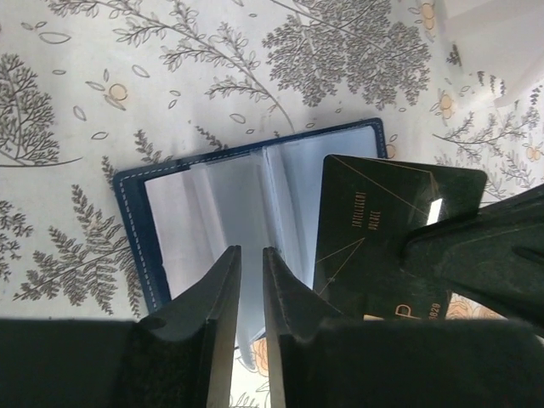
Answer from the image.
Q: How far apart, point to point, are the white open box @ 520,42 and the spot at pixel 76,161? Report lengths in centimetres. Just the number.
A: 24.9
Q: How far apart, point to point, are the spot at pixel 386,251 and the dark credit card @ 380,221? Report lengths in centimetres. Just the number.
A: 1.3
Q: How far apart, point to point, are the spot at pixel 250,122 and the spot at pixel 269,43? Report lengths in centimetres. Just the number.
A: 4.3
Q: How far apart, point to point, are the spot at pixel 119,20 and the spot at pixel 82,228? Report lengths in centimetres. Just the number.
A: 9.4
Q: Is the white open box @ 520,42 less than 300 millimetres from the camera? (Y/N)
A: Y
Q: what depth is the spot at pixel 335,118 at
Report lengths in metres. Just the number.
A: 0.215
